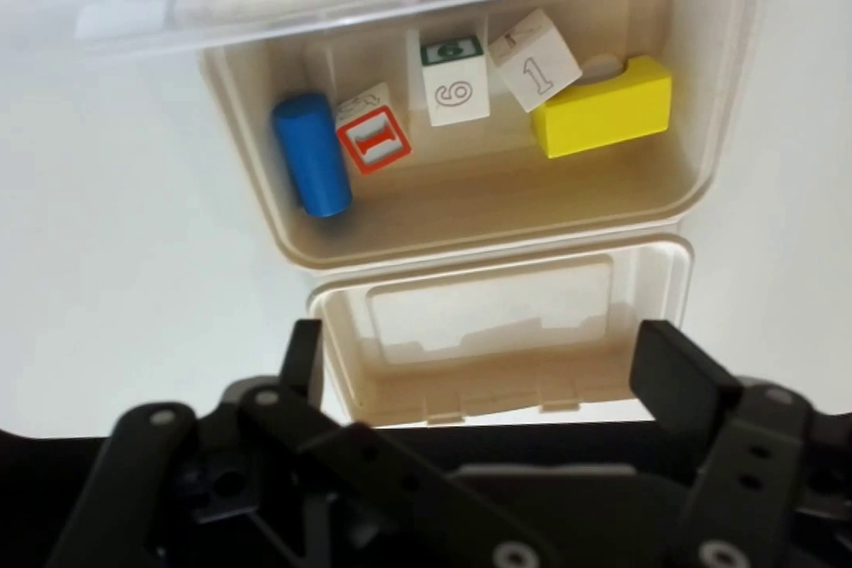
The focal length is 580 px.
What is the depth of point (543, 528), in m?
0.086
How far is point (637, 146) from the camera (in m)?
0.323
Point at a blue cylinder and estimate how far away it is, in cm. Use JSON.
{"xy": [302, 115], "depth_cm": 28.1}
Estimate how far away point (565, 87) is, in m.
0.273
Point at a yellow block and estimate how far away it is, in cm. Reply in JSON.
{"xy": [603, 113], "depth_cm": 26.8}
